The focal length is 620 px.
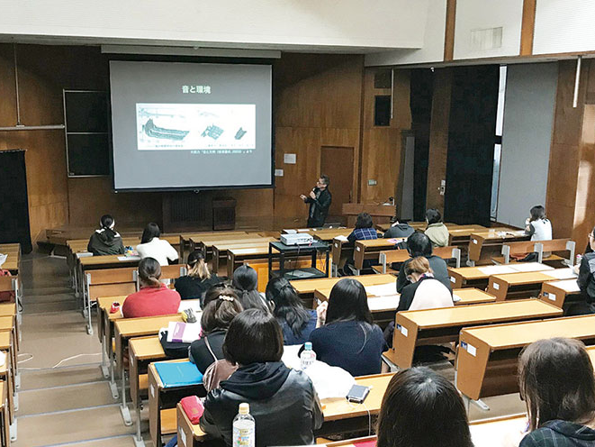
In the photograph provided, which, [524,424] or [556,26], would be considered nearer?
[524,424]

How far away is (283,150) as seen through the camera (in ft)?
39.7

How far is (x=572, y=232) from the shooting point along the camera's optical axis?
8.85 meters

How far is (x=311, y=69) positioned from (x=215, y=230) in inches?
141

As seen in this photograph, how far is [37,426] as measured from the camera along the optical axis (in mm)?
4403

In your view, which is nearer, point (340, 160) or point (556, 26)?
point (556, 26)

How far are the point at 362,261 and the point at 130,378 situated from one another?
398 cm

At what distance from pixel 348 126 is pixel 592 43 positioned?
5228mm

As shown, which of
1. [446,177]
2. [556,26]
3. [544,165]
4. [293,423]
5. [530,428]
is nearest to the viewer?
[530,428]

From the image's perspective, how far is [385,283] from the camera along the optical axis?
575cm

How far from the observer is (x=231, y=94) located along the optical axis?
10.5 meters

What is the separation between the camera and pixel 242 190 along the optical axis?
11.9 m

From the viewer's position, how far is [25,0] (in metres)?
7.81

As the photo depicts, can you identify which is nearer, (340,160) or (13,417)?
(13,417)

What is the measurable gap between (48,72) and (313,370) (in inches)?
356

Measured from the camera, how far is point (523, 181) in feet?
33.2

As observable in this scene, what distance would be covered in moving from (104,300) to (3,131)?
5689 millimetres

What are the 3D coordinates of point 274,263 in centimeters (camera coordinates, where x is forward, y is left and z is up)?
(803, 30, -52)

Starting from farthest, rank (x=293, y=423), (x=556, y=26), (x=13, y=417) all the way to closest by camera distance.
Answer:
(x=556, y=26), (x=13, y=417), (x=293, y=423)

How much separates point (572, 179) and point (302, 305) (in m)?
6.20

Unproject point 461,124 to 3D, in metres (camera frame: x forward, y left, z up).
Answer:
(11.13, -2.94, 1.77)

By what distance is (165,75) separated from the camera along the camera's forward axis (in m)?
10.0

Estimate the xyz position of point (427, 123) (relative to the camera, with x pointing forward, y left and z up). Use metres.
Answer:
(11.82, -2.47, 1.92)
